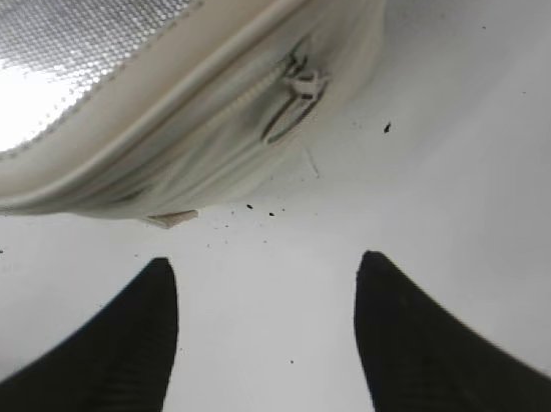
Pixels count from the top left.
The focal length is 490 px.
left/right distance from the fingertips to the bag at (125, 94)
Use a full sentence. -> Laterally, the bag at (125, 94) lies away from the gripper tips by 2.7 cm to the left.
